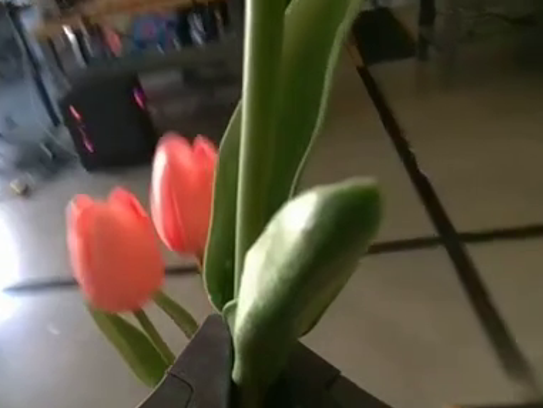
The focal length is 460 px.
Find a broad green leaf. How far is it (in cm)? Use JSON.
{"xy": [308, 248], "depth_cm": 6.7}
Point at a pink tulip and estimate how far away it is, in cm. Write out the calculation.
Position in the image: (116, 256)
Endpoints: (101, 202), (128, 310)
Apparent size = √((128 - 101)² + (310 - 202)²) = 111 px
Real size ≈ 4.2 cm
Depth = focal length · real size / apparent size = 460 · 4.2 / 111 = 17.4 cm
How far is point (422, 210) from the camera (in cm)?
201.7
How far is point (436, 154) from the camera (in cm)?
233.3
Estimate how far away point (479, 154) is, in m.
2.263
